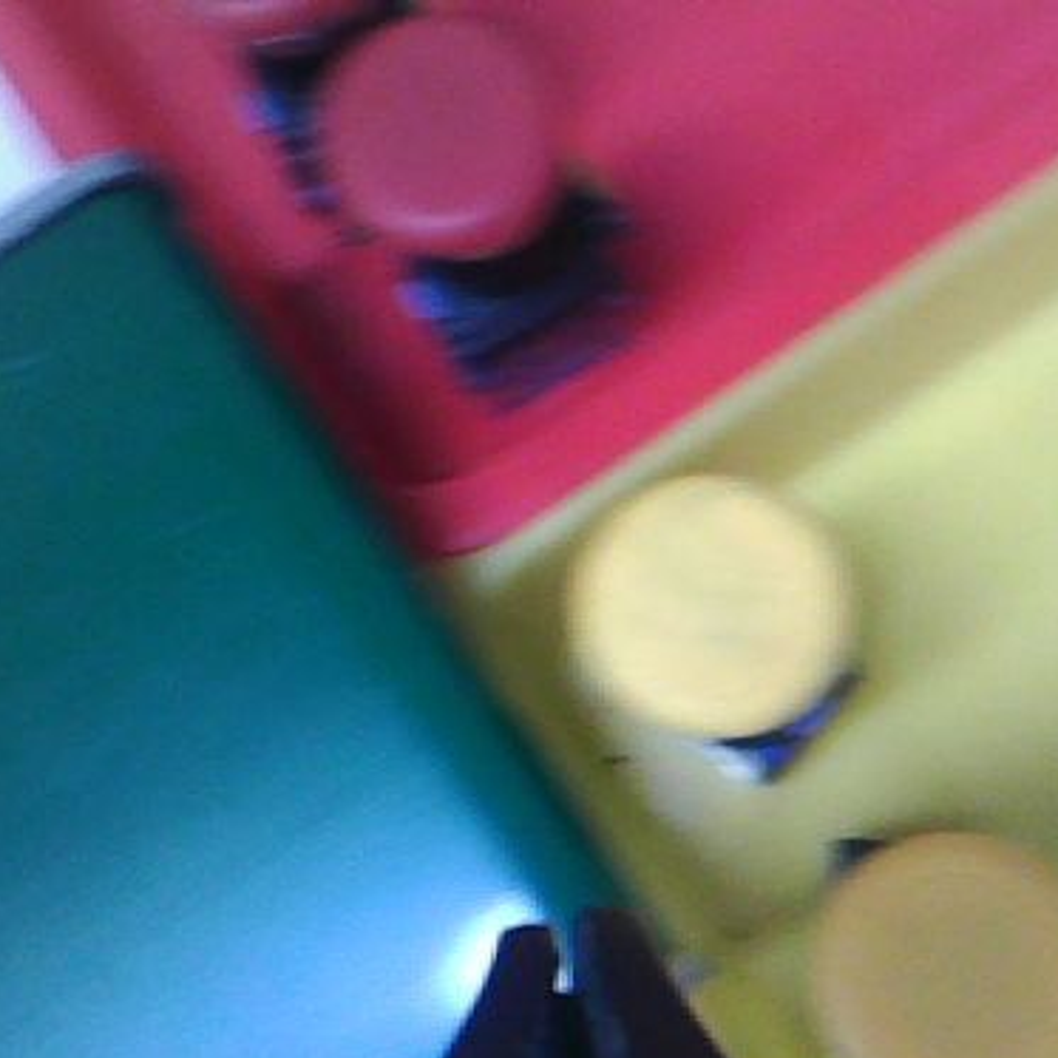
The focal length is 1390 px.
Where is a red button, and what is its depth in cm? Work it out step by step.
Pixel: (438, 154)
Edge pixels: (328, 164), (544, 116)
Size in the image = sqrt((544 - 328)^2 + (164 - 116)^2) = 221 px
Real size: about 3.2 cm
Depth = focal length * real size / size in the image = 1390 * 3.2 / 221 = 20.1 cm
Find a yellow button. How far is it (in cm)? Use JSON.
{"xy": [960, 962], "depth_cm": 18.4}
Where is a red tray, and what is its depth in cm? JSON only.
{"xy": [789, 148], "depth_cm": 27.4}
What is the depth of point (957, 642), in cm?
25.5
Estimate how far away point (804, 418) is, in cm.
25.2
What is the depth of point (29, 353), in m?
0.206
